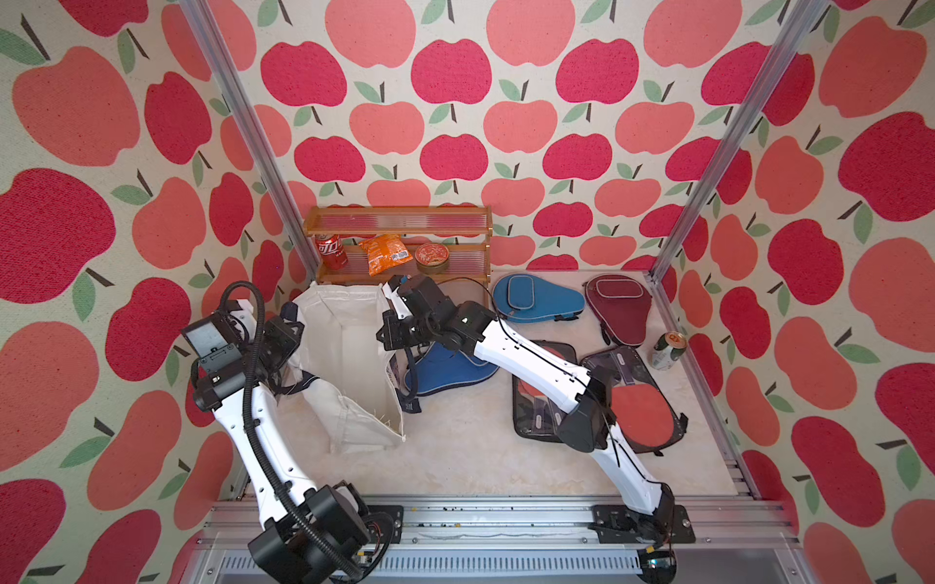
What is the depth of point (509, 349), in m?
0.56
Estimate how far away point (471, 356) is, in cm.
59.7
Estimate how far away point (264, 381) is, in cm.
51.4
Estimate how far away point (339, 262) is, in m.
1.01
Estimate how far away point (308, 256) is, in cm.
118.1
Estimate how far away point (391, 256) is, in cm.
100.9
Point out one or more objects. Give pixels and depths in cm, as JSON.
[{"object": "orange snack bag", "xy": [384, 252], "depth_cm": 100.6}, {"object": "round gold red tin", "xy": [431, 259], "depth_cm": 100.3}, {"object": "red soda can", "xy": [330, 248], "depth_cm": 95.7}]
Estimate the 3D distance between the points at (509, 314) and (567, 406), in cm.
55.4
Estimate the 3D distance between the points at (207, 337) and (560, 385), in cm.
52.6
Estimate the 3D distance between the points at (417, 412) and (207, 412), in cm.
50.0
